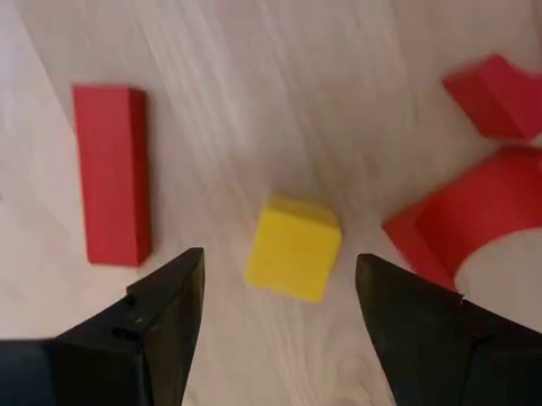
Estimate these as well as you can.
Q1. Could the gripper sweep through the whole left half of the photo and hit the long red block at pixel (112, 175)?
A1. yes

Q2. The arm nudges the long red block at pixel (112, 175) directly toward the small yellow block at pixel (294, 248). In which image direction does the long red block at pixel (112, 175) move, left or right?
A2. right

